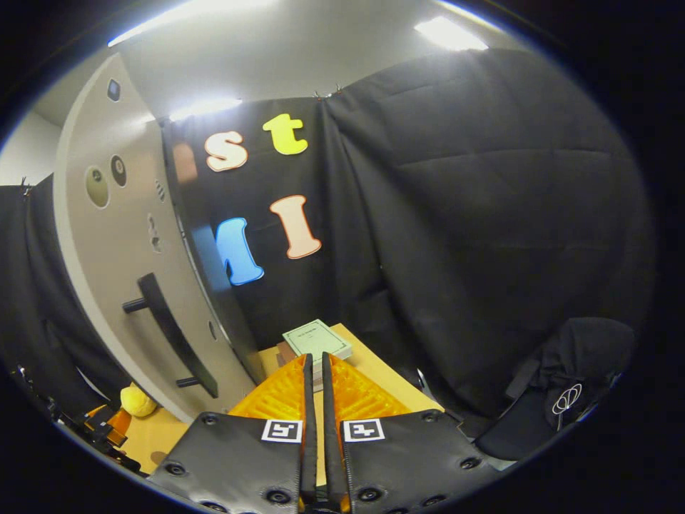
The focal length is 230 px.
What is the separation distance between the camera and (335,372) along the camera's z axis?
109 mm

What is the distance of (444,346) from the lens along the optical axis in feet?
1.31

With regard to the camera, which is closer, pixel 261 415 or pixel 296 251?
pixel 261 415

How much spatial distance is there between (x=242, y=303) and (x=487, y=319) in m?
0.47

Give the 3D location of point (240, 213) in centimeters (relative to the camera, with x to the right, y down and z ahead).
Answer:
(-20.0, -10.1, 41.3)

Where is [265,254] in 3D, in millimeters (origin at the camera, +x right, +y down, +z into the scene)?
(-156, -6, 442)

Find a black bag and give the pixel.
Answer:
(569, 400)

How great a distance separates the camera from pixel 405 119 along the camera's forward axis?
349mm

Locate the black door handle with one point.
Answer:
[173,335]

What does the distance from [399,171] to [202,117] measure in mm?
456

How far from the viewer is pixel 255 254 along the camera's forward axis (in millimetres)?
432

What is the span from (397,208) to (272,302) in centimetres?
33.3

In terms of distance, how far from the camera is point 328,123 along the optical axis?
471mm

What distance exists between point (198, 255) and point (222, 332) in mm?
94

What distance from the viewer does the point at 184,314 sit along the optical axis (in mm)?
118

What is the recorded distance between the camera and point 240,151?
405 mm

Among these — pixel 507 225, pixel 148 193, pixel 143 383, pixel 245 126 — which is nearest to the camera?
pixel 143 383

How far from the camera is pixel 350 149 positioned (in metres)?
0.45

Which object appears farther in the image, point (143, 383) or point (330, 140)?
point (330, 140)
